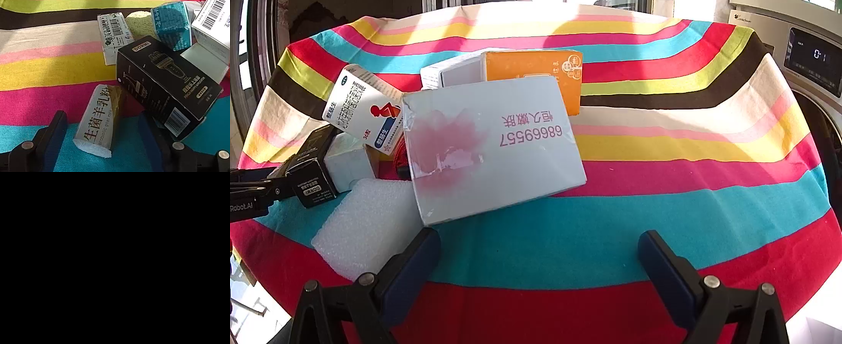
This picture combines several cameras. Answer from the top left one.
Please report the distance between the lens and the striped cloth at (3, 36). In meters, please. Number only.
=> 0.220
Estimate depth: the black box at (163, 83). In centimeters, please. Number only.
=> 10.2
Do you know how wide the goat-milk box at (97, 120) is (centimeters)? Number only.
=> 2.2
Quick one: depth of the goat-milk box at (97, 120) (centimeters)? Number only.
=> 10.6
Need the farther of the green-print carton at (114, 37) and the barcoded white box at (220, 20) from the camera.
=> green-print carton
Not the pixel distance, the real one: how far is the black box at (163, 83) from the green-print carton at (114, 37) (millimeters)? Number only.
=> 81
